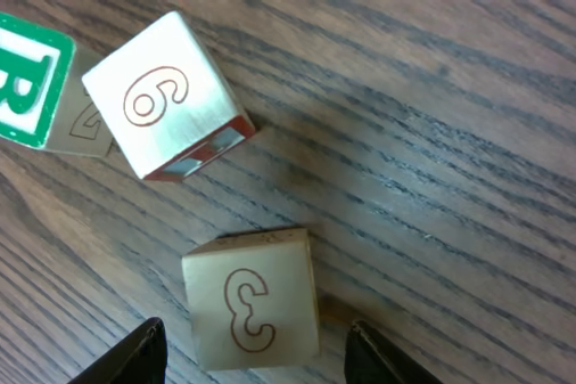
From the wrist camera view, how far is the pale wooden block at pixel [248, 272] from the fingertips?
About 21 millimetres
